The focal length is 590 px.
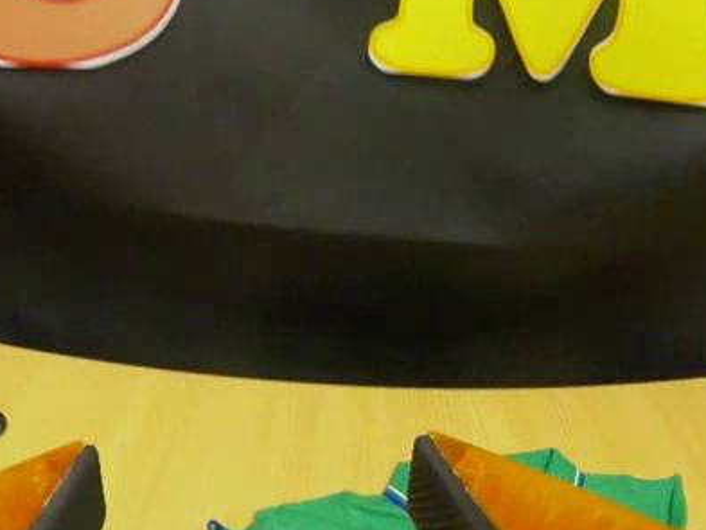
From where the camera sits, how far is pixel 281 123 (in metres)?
0.41

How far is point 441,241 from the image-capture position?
0.47 meters

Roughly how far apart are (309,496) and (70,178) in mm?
336

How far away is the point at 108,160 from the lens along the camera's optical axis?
41.3 centimetres

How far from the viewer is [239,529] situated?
339mm

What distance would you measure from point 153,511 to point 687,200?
51.0 cm

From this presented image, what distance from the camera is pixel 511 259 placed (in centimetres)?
47.9

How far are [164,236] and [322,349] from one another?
186 mm

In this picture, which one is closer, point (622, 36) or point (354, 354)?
point (622, 36)

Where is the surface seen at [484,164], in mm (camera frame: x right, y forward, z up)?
(104, 431, 84)

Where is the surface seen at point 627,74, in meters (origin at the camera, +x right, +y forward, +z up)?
(0.225, 0.392, 0.154)

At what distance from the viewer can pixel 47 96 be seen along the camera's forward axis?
38.0 centimetres

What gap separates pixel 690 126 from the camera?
0.42 meters

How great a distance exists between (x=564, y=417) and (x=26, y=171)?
0.53 metres

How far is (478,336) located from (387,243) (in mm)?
148

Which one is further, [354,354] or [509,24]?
[354,354]

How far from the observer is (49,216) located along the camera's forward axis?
0.44 m

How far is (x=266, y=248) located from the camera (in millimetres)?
462

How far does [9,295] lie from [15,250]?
0.204 feet

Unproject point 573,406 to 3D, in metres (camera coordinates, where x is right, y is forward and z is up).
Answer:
(0.204, 0.484, -0.154)
